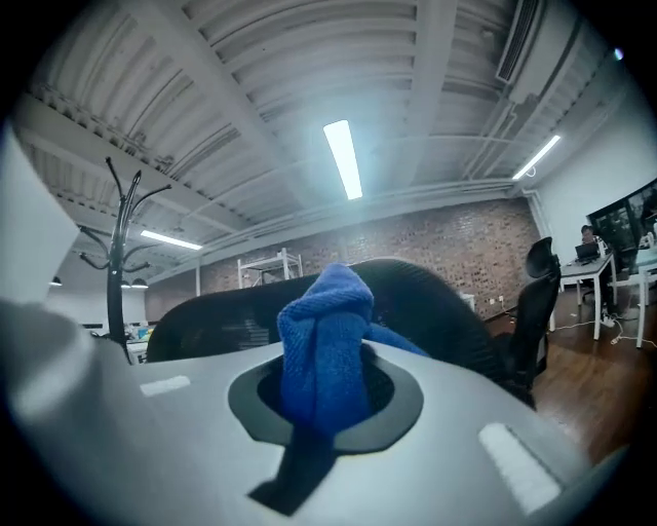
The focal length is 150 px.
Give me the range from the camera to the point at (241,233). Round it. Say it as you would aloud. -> two hundred ninety-one centimetres
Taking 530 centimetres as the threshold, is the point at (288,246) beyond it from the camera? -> no
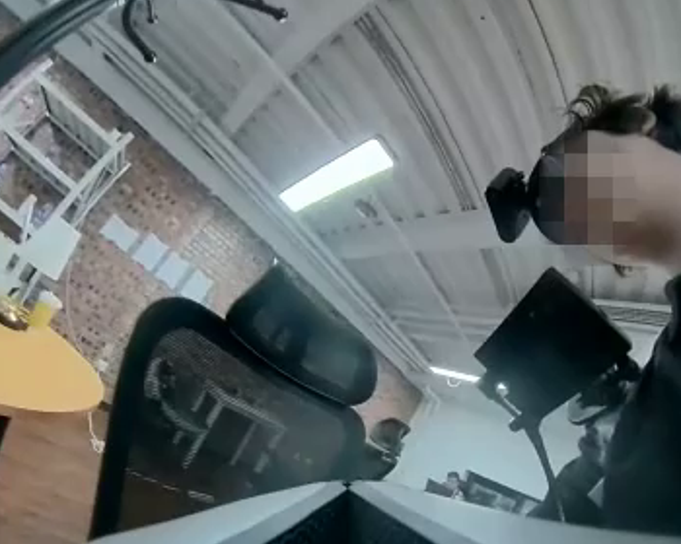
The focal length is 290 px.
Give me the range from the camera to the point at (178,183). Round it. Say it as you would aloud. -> two hundred seventy-five centimetres
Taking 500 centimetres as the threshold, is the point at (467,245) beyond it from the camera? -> no
